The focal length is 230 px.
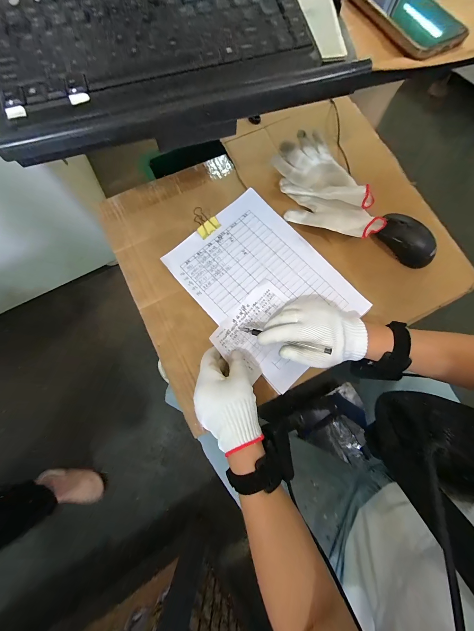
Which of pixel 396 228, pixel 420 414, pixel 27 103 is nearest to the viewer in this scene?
pixel 27 103

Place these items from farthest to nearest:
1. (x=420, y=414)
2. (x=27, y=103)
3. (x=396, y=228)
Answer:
(x=396, y=228)
(x=420, y=414)
(x=27, y=103)

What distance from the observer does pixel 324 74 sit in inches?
9.46

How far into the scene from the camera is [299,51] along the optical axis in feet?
0.79

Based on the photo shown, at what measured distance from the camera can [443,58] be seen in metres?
0.27

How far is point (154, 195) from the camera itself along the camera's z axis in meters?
0.42

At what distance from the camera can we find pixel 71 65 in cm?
22.2

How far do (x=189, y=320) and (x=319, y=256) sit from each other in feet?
0.82

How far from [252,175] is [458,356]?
17.19 inches

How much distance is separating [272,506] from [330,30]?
0.54 metres

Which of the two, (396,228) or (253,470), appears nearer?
(253,470)

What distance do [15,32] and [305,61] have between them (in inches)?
11.13

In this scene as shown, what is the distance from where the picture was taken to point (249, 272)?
0.40 m

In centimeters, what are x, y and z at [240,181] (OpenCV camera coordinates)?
(0.7, -25.4, 44.3)

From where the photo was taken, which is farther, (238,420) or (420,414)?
(420,414)

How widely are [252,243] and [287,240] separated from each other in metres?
0.06

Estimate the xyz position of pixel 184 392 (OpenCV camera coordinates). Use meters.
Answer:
(-0.084, 0.125, 0.378)

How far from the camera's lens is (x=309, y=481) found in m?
0.43

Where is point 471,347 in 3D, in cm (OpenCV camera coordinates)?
(31.2, 4.2, 31.2)

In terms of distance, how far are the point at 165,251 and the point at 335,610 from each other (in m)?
0.50

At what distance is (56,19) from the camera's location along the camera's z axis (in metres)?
0.23

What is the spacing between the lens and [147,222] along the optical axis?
418mm

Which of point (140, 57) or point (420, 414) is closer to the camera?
point (140, 57)
